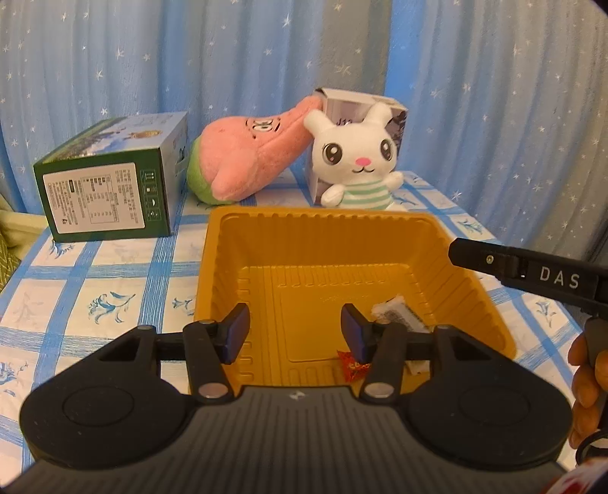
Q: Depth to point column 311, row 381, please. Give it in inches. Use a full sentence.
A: Point column 311, row 381 sits 9 inches from the camera.
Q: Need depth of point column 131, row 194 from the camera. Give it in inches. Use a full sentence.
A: The camera sees point column 131, row 194 at a depth of 12 inches.
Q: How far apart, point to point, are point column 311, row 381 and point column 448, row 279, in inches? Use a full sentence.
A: Between point column 311, row 381 and point column 448, row 279, the distance is 7 inches.
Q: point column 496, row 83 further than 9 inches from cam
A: Yes
